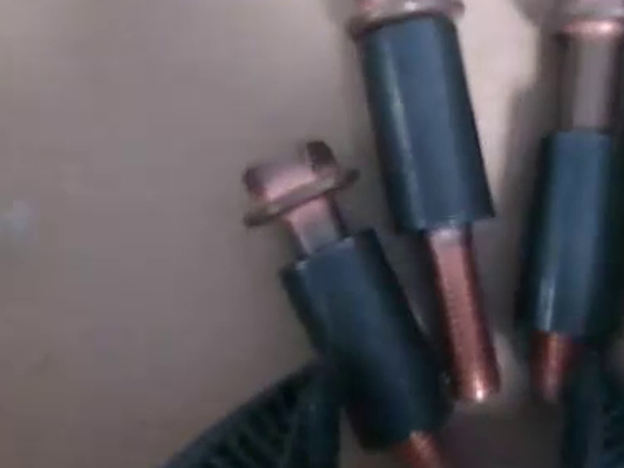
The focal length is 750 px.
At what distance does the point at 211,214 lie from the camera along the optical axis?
0.14 m

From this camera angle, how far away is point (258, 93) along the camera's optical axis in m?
0.14

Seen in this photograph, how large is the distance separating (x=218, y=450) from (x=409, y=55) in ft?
0.22

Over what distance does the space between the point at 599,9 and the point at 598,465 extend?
0.246ft

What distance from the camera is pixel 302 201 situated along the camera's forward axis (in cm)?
12.5

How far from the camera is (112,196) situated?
0.14 meters

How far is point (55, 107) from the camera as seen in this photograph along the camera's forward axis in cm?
14.3

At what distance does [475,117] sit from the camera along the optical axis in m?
0.14

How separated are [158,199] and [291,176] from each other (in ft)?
0.10

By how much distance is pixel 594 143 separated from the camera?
12.3cm

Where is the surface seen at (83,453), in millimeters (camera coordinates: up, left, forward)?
(-40, 41, 141)

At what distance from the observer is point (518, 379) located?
13.7 centimetres

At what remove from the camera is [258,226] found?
0.14 metres

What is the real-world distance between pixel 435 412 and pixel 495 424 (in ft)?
0.06

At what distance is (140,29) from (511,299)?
3.33 inches

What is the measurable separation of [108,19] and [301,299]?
0.207 ft

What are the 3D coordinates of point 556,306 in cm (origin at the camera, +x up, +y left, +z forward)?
(-1.2, -4.2, 12.3)

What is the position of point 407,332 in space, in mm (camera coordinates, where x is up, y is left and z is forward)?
(-17, -16, 126)
